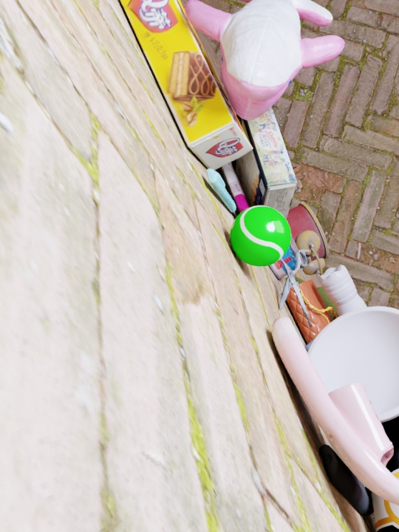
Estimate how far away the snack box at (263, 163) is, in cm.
91.3
